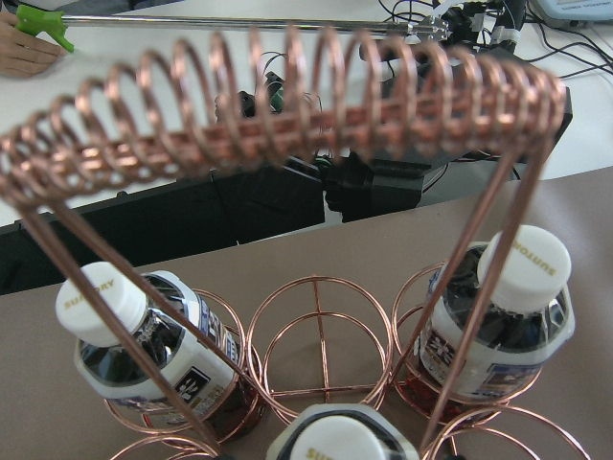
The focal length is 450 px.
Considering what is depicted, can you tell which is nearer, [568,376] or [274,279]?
[568,376]

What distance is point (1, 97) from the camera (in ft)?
2.537

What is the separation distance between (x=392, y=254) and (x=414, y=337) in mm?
206

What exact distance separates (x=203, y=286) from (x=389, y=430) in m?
0.288

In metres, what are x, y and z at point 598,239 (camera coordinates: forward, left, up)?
(0.413, -0.270, -0.006)

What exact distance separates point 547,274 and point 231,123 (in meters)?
0.142

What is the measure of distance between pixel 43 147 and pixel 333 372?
316 mm

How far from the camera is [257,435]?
34.1 centimetres

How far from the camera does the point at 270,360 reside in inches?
14.70

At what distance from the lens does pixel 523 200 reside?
0.100 metres

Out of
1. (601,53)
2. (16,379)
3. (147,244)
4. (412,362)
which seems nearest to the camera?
(412,362)

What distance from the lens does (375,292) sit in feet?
1.312

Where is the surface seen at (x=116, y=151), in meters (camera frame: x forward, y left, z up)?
(0.083, 0.036, 0.015)

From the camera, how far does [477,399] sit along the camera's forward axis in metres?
0.243

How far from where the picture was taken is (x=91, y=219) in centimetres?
42.3

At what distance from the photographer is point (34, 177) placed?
0.083 meters

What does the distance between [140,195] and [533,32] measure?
714 millimetres

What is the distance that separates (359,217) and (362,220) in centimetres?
6.2

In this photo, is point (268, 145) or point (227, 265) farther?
point (227, 265)

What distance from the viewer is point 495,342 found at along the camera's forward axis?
0.629 ft

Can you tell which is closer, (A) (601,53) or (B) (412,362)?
(B) (412,362)

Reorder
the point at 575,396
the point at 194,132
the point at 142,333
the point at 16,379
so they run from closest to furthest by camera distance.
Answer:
1. the point at 194,132
2. the point at 142,333
3. the point at 575,396
4. the point at 16,379

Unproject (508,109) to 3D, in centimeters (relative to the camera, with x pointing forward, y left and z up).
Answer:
(8.0, -3.6, 2.2)
